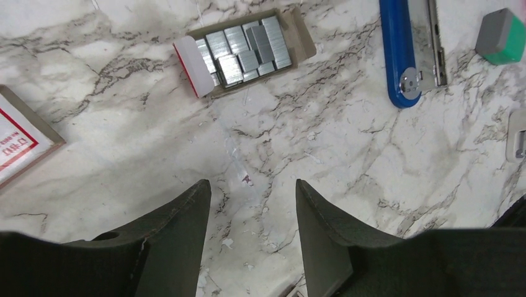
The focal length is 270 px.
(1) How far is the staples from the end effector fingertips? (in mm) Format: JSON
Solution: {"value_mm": 86}
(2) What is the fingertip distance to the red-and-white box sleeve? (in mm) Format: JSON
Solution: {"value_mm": 116}
